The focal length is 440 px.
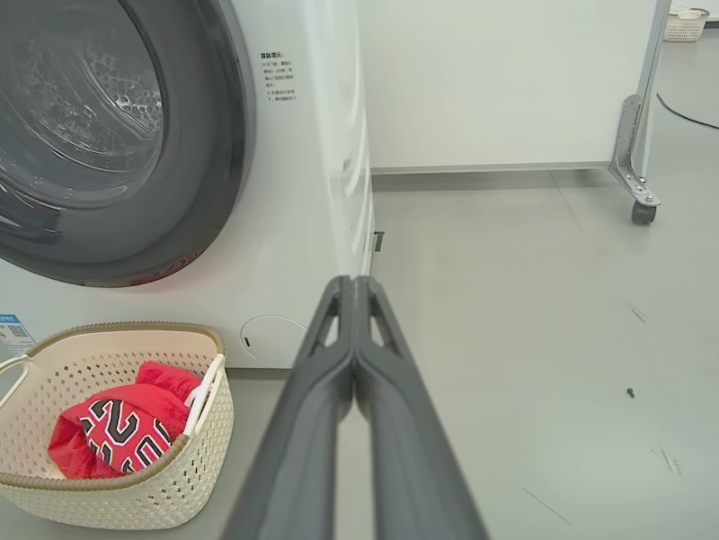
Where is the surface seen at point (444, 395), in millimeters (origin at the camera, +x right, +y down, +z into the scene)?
(114, 170, 621)

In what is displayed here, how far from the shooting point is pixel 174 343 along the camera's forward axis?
0.578 m

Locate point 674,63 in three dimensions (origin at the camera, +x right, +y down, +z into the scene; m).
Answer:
(1.328, -0.871, 1.855)

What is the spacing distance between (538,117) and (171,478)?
0.936 m

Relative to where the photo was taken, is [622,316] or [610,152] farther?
[610,152]

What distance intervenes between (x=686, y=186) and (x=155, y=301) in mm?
1137

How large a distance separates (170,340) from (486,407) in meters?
0.427

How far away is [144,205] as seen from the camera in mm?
454

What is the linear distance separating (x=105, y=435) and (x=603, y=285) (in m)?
0.777

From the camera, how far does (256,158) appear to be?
1.436ft

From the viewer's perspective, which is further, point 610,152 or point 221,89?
point 610,152

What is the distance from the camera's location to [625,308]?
73.1 cm

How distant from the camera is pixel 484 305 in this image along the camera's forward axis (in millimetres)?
763

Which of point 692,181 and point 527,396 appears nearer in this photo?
point 527,396

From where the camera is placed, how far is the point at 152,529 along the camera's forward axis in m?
0.498

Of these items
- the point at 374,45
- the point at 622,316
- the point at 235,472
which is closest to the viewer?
the point at 235,472

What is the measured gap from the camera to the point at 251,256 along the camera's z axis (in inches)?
20.29

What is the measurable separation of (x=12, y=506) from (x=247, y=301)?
1.279ft

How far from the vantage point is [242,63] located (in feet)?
1.190

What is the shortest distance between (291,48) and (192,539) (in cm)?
52.0

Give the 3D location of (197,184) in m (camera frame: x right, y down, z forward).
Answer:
(-0.159, -0.084, 0.420)

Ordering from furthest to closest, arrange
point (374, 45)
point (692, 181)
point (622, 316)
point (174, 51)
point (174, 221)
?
point (692, 181), point (374, 45), point (622, 316), point (174, 221), point (174, 51)

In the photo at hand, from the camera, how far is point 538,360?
659mm
